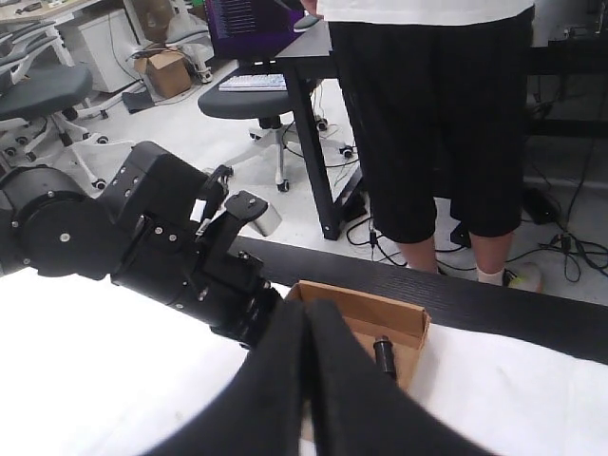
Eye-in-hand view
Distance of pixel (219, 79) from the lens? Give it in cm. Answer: Roughly 332.0cm
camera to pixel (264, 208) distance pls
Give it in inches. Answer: Roughly 15.4in
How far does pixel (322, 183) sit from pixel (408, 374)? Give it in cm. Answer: Roughly 114.9cm
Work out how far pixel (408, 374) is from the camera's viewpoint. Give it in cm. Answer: Roughly 46.8cm
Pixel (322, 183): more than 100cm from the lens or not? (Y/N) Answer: Y
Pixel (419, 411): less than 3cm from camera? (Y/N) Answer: N
